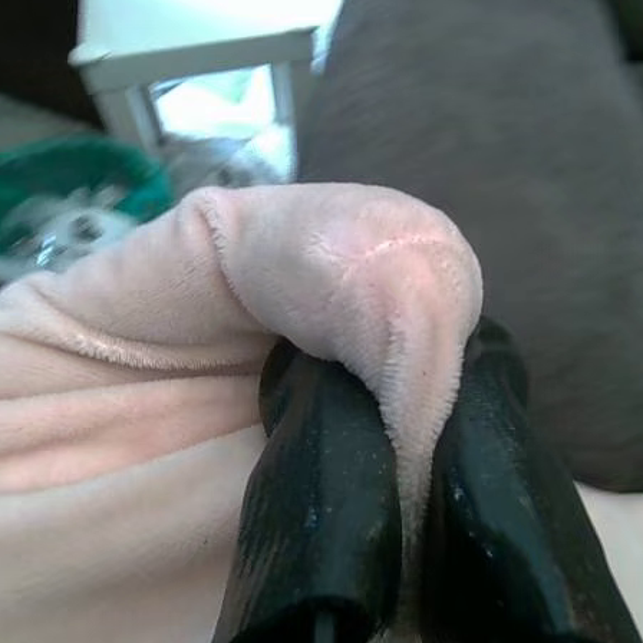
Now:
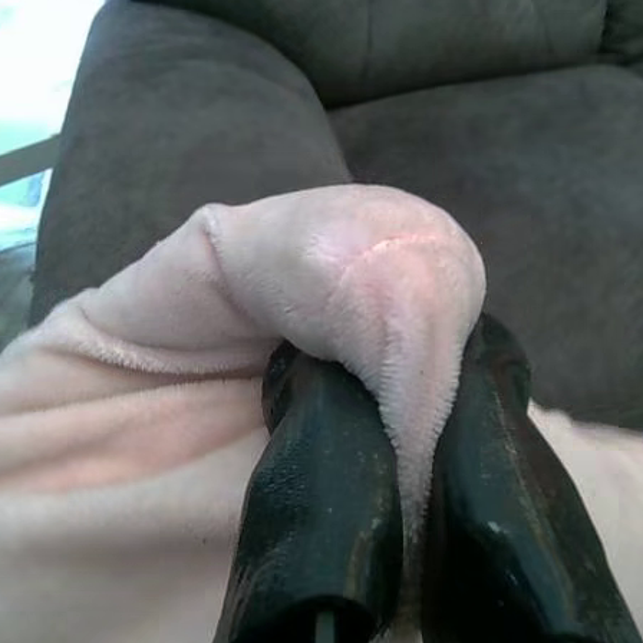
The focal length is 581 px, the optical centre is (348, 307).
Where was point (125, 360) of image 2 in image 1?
moved
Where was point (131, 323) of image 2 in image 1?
moved
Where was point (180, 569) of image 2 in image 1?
moved
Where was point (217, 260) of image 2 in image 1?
moved
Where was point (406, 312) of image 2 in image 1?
moved
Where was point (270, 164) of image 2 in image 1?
[610, 97]
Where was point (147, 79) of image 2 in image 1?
out of view
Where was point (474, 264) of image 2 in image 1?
on the gripper
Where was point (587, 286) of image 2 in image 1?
out of view
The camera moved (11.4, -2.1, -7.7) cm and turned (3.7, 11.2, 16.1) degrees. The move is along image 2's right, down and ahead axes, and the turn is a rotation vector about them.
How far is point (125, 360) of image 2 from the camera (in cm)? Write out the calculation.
Match in image 1: it moved, so can't triangulate
Depth by eye: about 10.9 cm
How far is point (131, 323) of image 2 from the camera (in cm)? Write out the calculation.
Match in image 1: it moved, so can't triangulate
Depth by eye: about 10.8 cm
